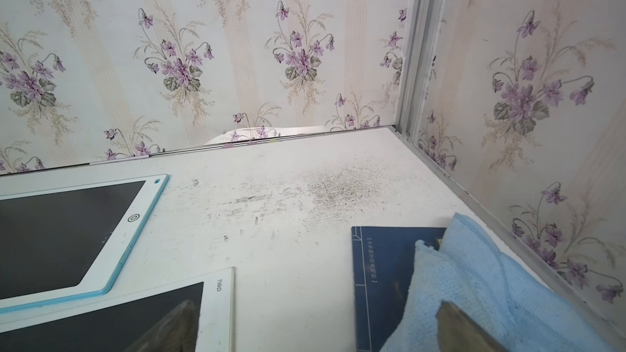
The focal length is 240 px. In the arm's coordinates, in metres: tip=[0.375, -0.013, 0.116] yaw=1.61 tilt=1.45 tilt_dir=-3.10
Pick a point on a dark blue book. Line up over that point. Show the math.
Dark blue book: at (382, 246)
Going straight down, the gripper lands: below the picture
Gap right in the picture: about 0.068 m
Gap up in the picture: about 0.119 m
Picture right, in the arm's axes = (cos(yaw), sin(yaw)) = (cos(1.61), sin(1.61)) = (-0.039, 0.999)
Picture up, in the arm's axes = (-sin(yaw), cos(yaw)) = (-0.999, -0.039)
Move = gap right * picture right + gap up * picture up = 0.068 * (-0.039, 0.999) + 0.119 * (-0.999, -0.039) = (-0.122, 0.063) m
Target = tip + move = (0.375, -0.013) + (-0.122, 0.063) = (0.253, 0.050) m
Distance to move = sqrt((-0.122)^2 + 0.063^2) = 0.137 m
Lined up to begin with (within 0.02 m)? 0.137 >= 0.02, so no
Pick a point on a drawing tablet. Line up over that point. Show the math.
Drawing tablet: at (49, 242)
Going straight down, the gripper lands: below the picture
Gap right in the picture: about -0.311 m
Gap up in the picture: about 0.141 m
Picture right, in the arm's axes = (cos(yaw), sin(yaw)) = (cos(1.61), sin(1.61)) = (-0.039, 0.999)
Picture up, in the arm's axes = (-sin(yaw), cos(yaw)) = (-0.999, -0.039)
Move = gap right * picture right + gap up * picture up = -0.311 * (-0.039, 0.999) + 0.141 * (-0.999, -0.039) = (-0.129, -0.316) m
Target = tip + move = (0.375, -0.013) + (-0.129, -0.316) = (0.246, -0.329) m
Distance to move = sqrt((-0.129)^2 + (-0.316)^2) = 0.341 m
Lined up to begin with (within 0.02 m)? 0.341 >= 0.02, so no
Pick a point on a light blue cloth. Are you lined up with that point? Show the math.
Light blue cloth: at (550, 323)
Going straight down, the gripper lands: below the picture
Gap right in the picture: about 0.171 m
Gap up in the picture: about 0.041 m
Picture right, in the arm's axes = (cos(yaw), sin(yaw)) = (cos(1.61), sin(1.61)) = (-0.039, 0.999)
Picture up, in the arm's axes = (-sin(yaw), cos(yaw)) = (-0.999, -0.039)
Move = gap right * picture right + gap up * picture up = 0.171 * (-0.039, 0.999) + 0.041 * (-0.999, -0.039) = (-0.048, 0.169) m
Target = tip + move = (0.375, -0.013) + (-0.048, 0.169) = (0.327, 0.156) m
Distance to move = sqrt((-0.048)^2 + 0.169^2) = 0.176 m
Lined up (within 0.02 m)? 0.176 >= 0.02, so no
